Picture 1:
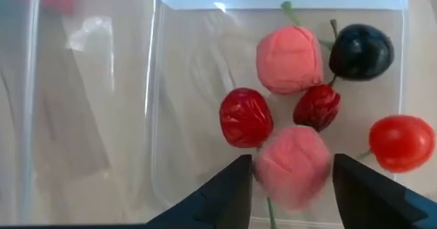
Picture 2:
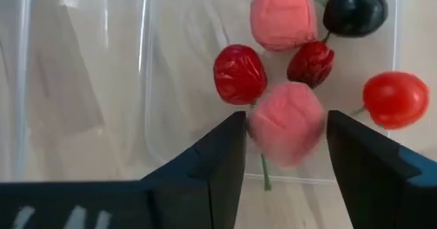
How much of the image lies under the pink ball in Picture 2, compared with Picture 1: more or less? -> more
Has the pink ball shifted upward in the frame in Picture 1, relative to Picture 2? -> no
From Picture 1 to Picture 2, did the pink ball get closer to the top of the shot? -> yes
